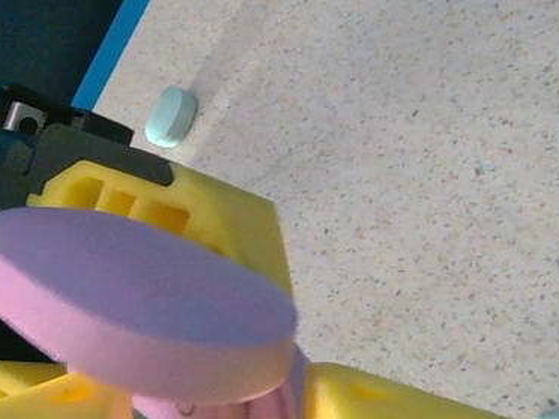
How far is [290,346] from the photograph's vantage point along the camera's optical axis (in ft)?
0.29

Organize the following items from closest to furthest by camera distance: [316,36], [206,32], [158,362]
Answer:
1. [158,362]
2. [316,36]
3. [206,32]

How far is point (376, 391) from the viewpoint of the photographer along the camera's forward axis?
82mm

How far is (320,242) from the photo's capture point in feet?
1.46

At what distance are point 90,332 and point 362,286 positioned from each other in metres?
0.35

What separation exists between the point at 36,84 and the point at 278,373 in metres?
0.72

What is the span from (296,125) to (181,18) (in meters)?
0.23

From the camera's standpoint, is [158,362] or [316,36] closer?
[158,362]

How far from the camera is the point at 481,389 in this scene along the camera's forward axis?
0.35 meters

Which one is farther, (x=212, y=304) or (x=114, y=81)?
(x=114, y=81)

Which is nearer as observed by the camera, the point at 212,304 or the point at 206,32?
the point at 212,304

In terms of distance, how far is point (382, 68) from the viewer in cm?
44.6

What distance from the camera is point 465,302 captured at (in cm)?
37.1

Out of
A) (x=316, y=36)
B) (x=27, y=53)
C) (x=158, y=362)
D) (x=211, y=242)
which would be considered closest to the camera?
(x=158, y=362)

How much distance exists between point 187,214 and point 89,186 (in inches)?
1.02

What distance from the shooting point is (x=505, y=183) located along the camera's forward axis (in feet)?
1.22

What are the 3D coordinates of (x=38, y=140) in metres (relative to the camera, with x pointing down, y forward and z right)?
(-0.017, 0.138, -0.059)

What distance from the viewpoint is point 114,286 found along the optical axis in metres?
0.08

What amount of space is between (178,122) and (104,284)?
1.593 ft

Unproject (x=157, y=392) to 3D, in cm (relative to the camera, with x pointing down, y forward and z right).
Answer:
(2.3, 7.4, -1.5)

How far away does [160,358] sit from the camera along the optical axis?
7.3 cm

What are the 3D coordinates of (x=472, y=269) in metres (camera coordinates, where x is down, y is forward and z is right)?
(0.036, 0.373, 0.115)

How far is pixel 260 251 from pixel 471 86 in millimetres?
315
